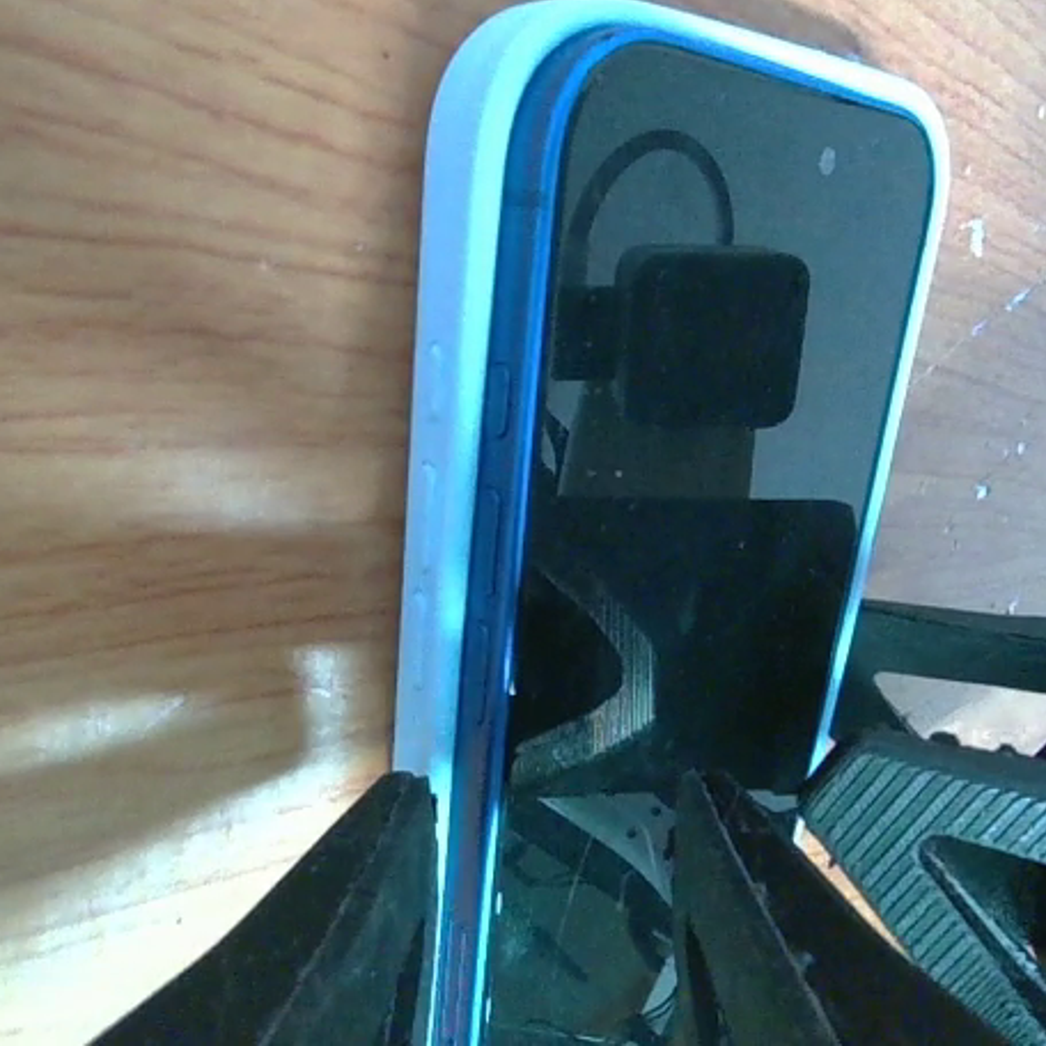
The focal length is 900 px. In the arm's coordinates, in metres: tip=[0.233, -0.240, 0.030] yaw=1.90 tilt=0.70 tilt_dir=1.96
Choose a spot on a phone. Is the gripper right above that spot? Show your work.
Phone: at (684, 209)
Spot straight below the gripper: (506, 784)
Offset right in the image ≈ 0.026 m
Offset up in the image ≈ 0.060 m
Image right, in the arm's axes = (cos(yaw), sin(yaw)) = (cos(1.90), sin(1.90)) = (-0.323, 0.946)
Image up, in the arm's axes = (-sin(yaw), cos(yaw)) = (-0.946, -0.323)
Move = offset right × image right + offset up × image up = 0.026 × (-0.323, 0.946) + 0.060 × (-0.946, -0.323) = (-0.065, 0.005) m
New position = tip + move = (0.233, -0.240) + (-0.065, 0.005) = (0.168, -0.235) m
Distance to move = √((-0.065)² + 0.005²) = 0.065 m
Lined up (within 0.02 m)? 0.065 ≥ 0.02, so no
